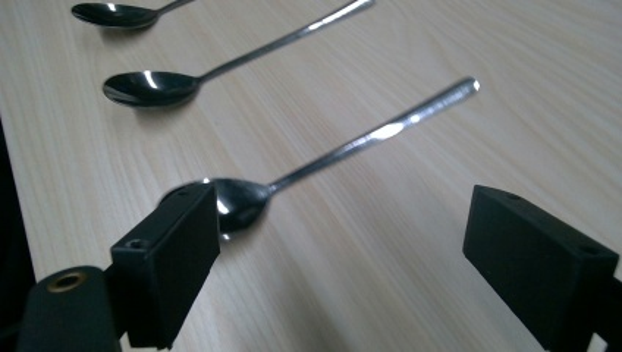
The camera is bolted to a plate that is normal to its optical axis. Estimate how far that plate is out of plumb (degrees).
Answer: 63°
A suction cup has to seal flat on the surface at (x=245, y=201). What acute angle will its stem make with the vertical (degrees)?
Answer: 23°
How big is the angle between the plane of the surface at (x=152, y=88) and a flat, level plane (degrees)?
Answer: 21°
